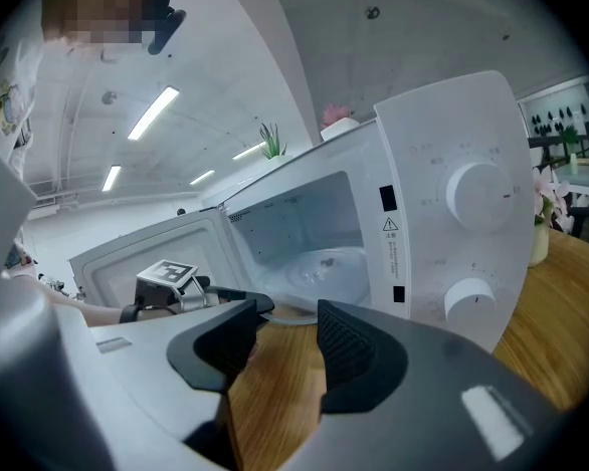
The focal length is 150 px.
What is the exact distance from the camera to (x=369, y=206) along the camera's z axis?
0.135 meters

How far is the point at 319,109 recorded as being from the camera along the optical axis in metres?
2.748

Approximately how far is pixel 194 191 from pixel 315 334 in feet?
20.093

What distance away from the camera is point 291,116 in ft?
11.566

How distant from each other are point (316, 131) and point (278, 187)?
3.080m

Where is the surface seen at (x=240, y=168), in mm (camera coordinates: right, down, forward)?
(-1842, -2315, 4774)

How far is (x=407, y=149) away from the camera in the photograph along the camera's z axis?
2.99 inches

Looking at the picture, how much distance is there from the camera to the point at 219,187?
4974mm

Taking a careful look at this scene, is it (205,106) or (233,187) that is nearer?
(205,106)

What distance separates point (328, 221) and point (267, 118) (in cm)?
421.1

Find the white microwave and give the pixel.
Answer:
[450, 144]

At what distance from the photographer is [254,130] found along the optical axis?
365.6cm

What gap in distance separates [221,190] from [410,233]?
5804 millimetres

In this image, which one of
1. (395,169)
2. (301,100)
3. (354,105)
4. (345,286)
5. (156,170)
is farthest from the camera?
(156,170)

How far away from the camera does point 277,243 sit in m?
0.459

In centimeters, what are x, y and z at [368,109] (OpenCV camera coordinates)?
(193.7, -318.9, 300.8)

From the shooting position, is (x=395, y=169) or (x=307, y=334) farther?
(x=307, y=334)

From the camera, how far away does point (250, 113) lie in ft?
9.689
